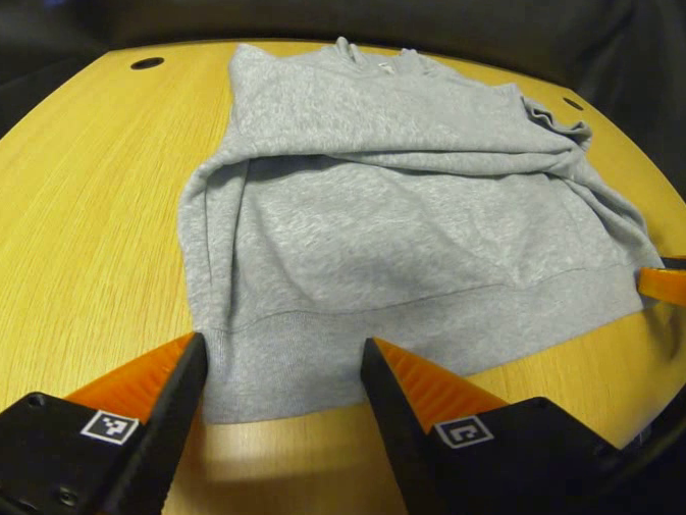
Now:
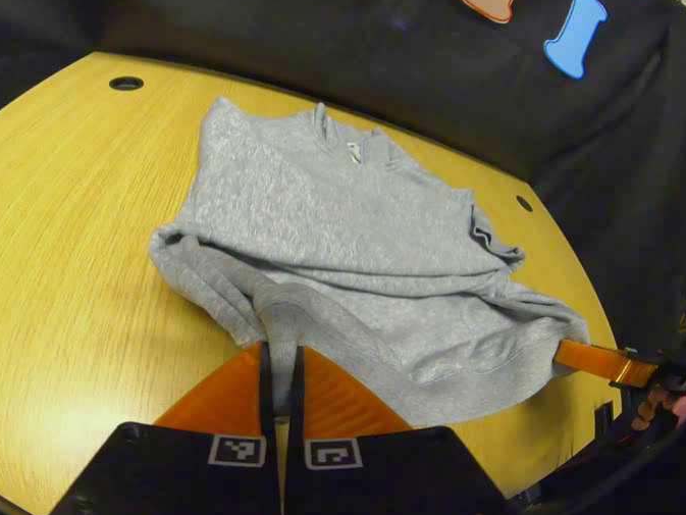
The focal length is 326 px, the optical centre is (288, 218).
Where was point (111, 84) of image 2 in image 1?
[132, 67]
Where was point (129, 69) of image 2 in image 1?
[147, 54]
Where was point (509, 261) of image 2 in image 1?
[577, 140]
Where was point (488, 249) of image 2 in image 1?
[552, 129]
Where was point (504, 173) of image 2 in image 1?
[542, 81]
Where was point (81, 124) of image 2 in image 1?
[112, 99]
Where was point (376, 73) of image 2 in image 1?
[384, 4]
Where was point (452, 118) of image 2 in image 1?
[472, 34]
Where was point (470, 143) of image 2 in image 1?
[499, 56]
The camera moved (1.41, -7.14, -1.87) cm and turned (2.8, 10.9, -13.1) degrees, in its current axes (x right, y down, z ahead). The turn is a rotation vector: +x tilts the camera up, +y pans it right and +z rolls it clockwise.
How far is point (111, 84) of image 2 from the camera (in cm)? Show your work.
In image 1: (132, 67)
Lens distortion: too large to triangulate
Estimated depth: about 39.0 cm
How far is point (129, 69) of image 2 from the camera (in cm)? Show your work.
In image 1: (147, 54)
Lens distortion: too large to triangulate
Estimated depth: about 43.3 cm
